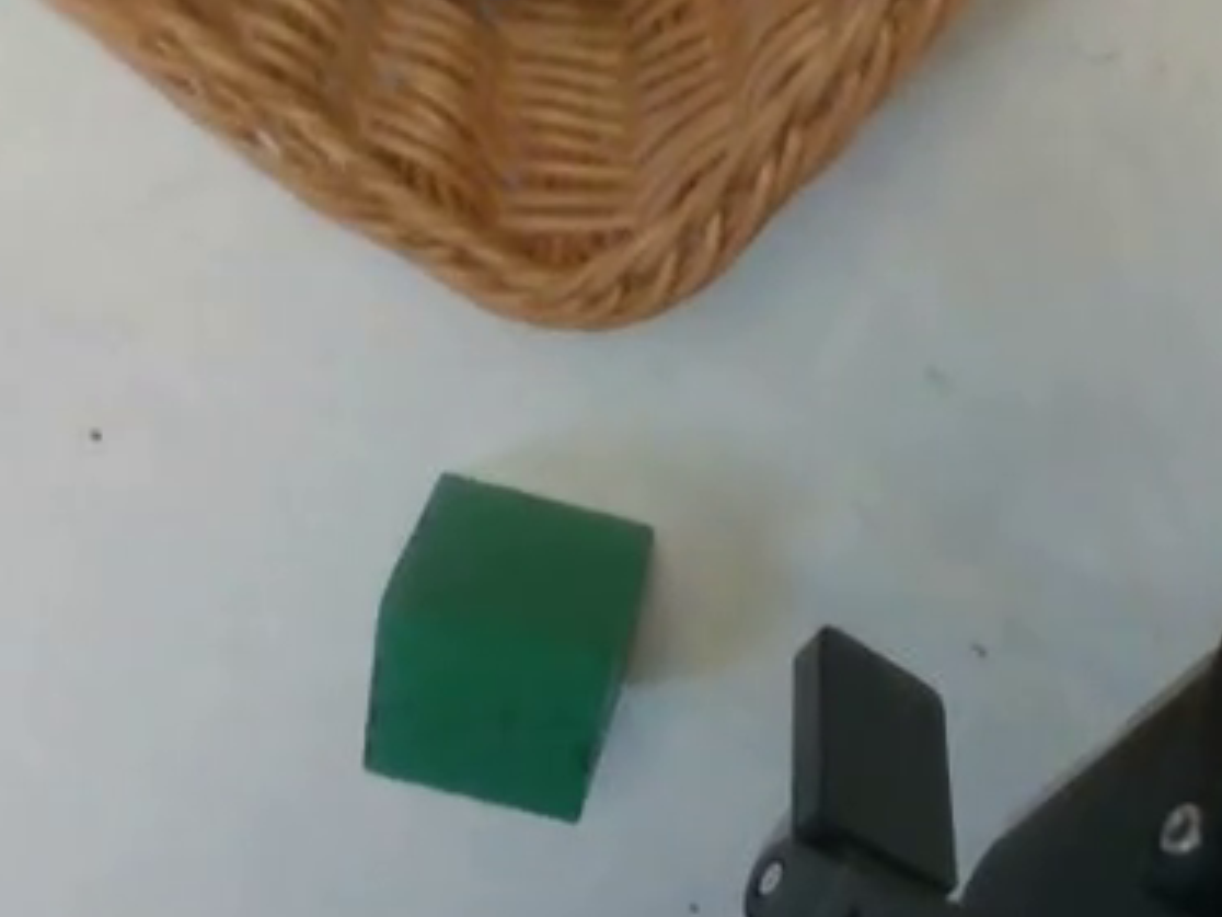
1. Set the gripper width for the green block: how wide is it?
2.0 inches.
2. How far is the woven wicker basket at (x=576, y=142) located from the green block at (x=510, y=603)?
3.9 inches.
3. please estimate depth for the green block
16.3 inches.
